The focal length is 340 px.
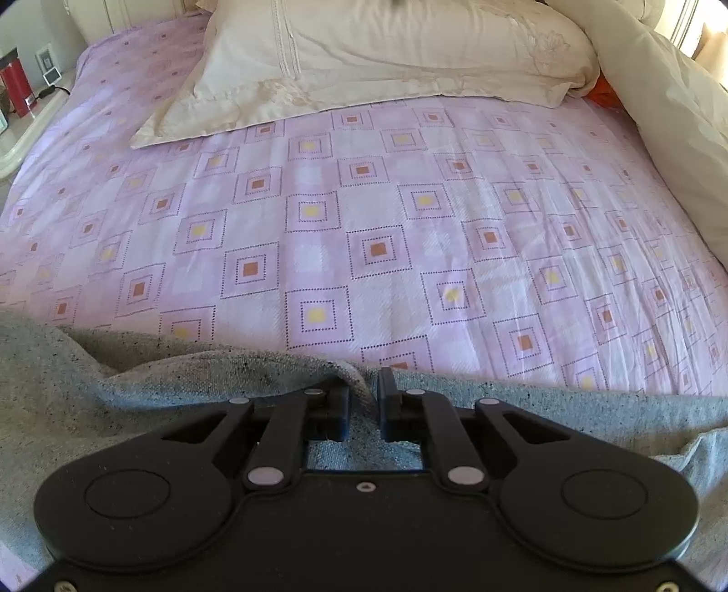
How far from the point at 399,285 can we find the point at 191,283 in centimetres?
13.4

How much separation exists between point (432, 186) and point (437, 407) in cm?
20.0

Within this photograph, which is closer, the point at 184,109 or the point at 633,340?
the point at 633,340

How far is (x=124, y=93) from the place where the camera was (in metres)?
0.334

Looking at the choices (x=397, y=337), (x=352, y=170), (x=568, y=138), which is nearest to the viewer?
(x=397, y=337)

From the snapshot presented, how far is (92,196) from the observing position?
0.776ft

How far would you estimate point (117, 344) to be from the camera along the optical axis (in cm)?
15.1

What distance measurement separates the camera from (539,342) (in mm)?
194

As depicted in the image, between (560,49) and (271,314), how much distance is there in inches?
20.18

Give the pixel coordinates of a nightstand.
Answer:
[27, 119]

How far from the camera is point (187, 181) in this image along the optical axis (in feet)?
0.794

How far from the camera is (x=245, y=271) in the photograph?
204mm

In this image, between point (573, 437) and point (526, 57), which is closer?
point (573, 437)

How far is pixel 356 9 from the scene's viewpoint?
0.271 m

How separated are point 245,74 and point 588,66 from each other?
48.5 centimetres

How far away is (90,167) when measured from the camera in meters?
0.257

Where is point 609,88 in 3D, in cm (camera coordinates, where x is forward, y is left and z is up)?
(35.8, -38.7, 33.9)

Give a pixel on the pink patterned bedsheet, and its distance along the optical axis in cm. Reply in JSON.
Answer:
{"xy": [364, 228], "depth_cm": 22.4}

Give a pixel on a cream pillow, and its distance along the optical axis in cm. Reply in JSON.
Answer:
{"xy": [364, 59], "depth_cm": 30.6}

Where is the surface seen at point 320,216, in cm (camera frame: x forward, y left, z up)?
(22.7, 3.3, 5.8)
